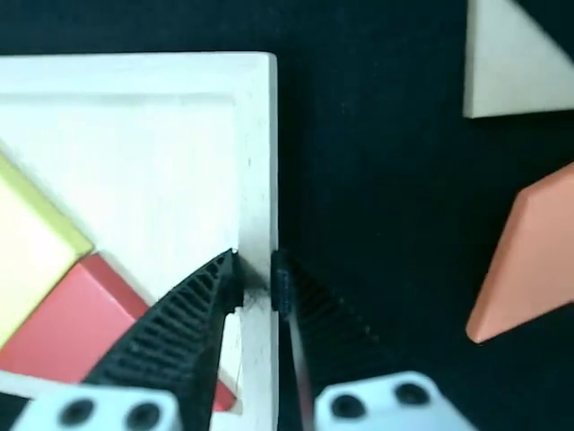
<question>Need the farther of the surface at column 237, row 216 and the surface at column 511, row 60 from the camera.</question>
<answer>the surface at column 237, row 216</answer>
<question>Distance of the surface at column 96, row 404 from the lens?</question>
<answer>7.4 centimeters</answer>
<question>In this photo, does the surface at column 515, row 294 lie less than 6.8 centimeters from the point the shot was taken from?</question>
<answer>no</answer>
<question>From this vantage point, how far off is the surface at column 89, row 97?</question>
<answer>13.2 centimeters</answer>
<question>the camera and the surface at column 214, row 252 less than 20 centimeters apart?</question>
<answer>yes</answer>
